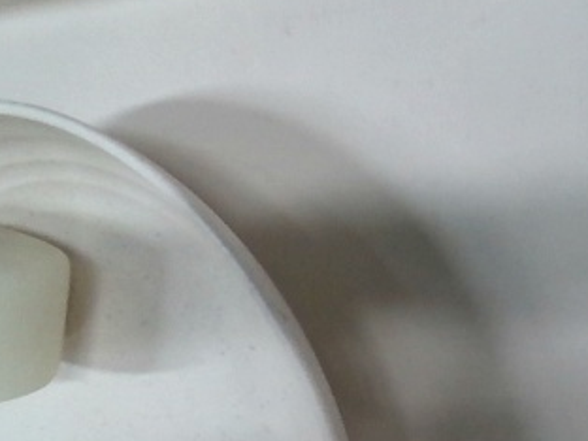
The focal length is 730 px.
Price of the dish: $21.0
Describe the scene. A pale, round-rimmed dish or bowl sits at the left on a plain light surface, partly out of frame. Inside it is a pale greenish-white object with rounded corners. Soft shadows fall to the right of both.
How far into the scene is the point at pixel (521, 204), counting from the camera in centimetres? 15.6 centimeters
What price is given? The given price is $21.0.
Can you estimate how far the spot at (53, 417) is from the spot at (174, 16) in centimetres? 12.2 centimeters
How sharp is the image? Rather soft and slightly blurry.
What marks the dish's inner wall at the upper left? It has faint curved ridges or bands.
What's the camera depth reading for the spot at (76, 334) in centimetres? 22.0 centimeters
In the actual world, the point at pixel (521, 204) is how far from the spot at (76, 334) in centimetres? 13.4 centimeters
